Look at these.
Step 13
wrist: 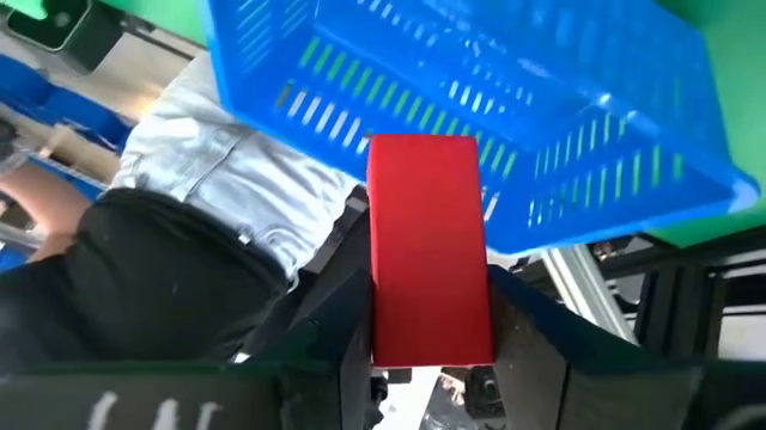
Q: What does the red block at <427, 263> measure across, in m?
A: 0.028
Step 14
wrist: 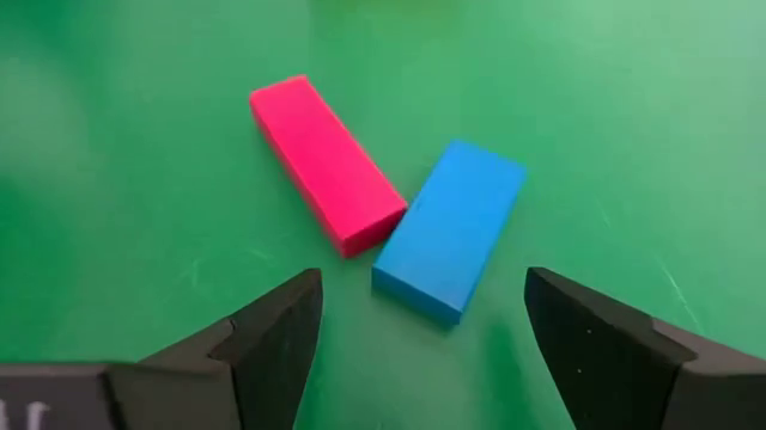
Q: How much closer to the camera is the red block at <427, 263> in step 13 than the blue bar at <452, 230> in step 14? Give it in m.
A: 0.028
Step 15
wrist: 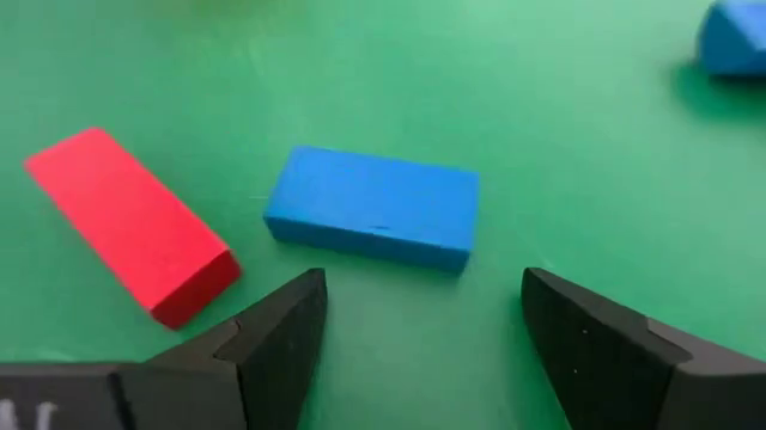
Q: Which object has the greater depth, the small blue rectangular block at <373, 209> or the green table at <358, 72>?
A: green table
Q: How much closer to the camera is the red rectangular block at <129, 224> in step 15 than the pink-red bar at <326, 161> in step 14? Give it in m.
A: 0.027
